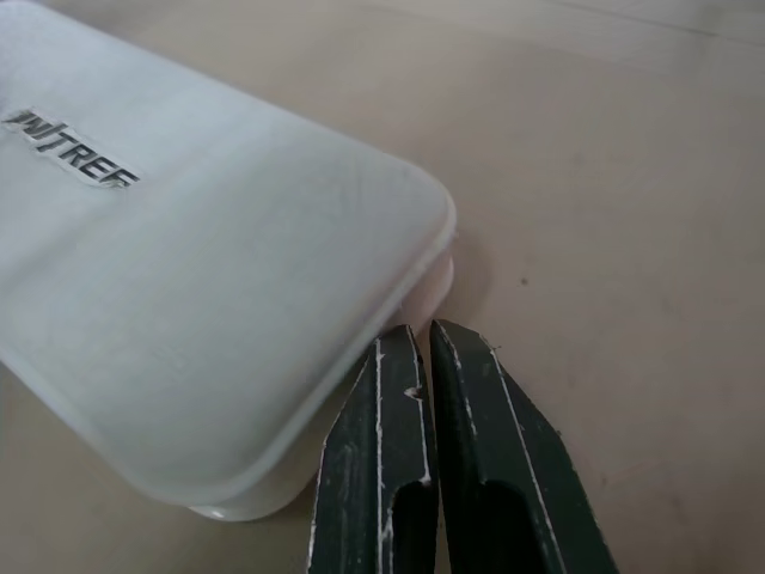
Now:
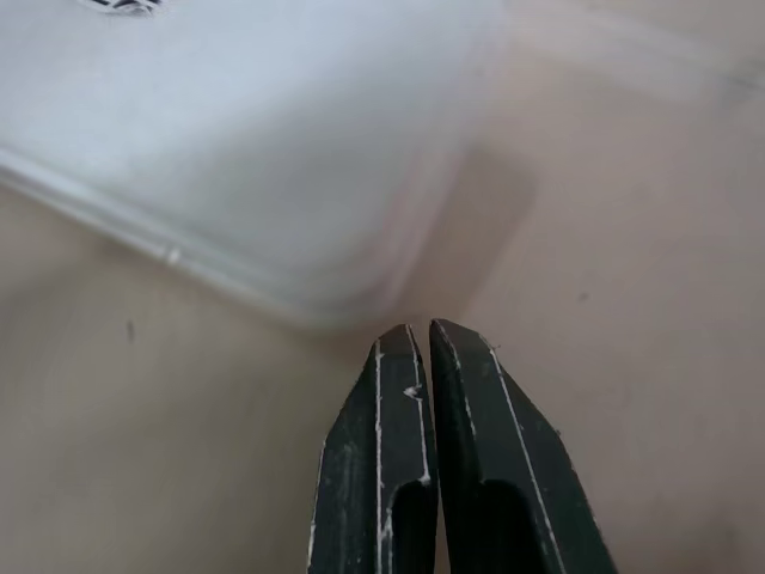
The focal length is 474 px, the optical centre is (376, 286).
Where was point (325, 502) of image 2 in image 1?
on the gripper
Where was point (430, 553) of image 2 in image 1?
on the gripper
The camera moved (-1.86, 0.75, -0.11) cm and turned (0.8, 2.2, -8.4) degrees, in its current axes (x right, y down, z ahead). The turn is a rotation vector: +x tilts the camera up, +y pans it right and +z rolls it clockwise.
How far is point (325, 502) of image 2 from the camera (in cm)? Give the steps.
Match in image 1: it moves with the camera, so can't triangulate
Estimated depth ≈ 5.8 cm
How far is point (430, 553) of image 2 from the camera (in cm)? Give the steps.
Match in image 1: it moves with the camera, so can't triangulate
Estimated depth ≈ 6.3 cm
